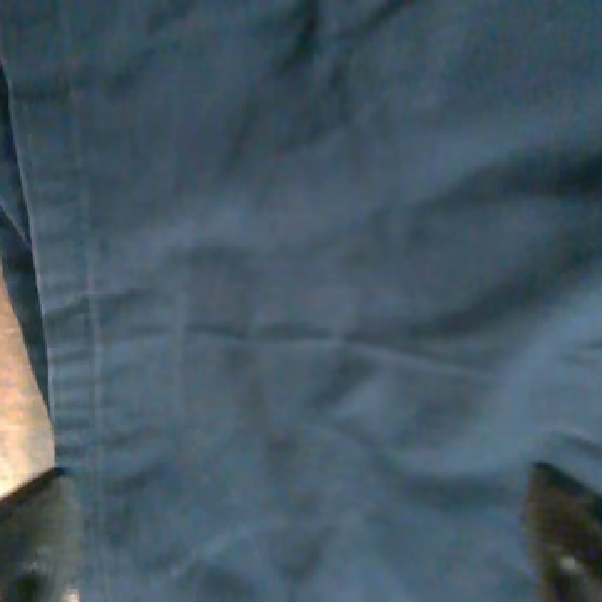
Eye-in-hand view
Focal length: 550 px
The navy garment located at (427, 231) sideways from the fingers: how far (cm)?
4.0 centimetres to the right
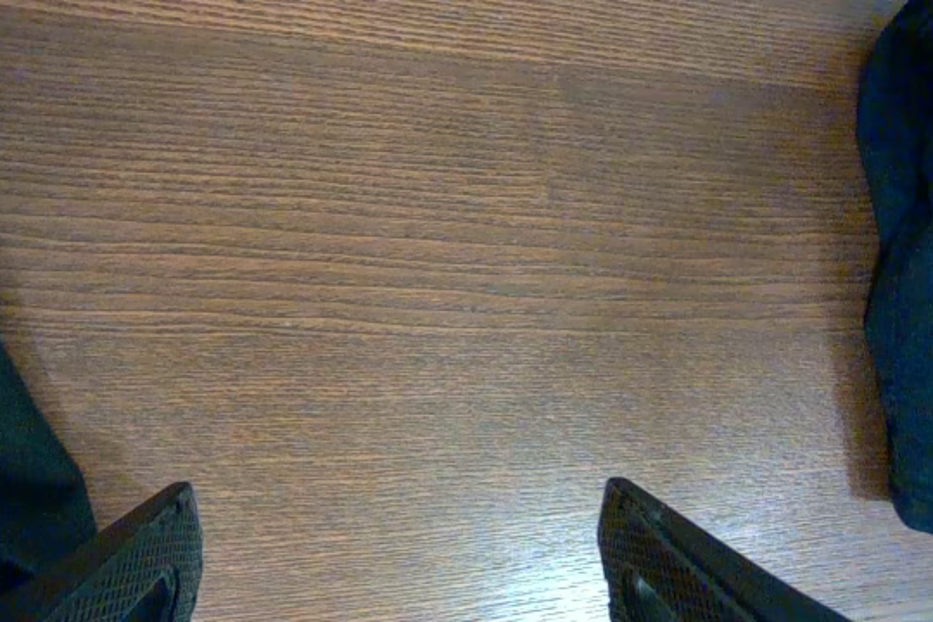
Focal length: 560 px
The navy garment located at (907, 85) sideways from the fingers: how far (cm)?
21.6 centimetres to the right
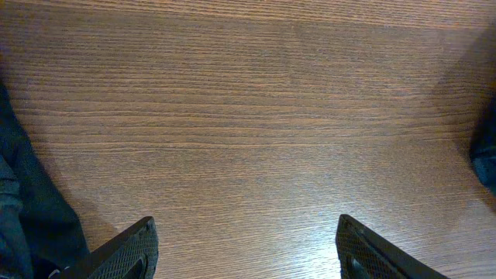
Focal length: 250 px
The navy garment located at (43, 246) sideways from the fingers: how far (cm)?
13.9 centimetres to the left
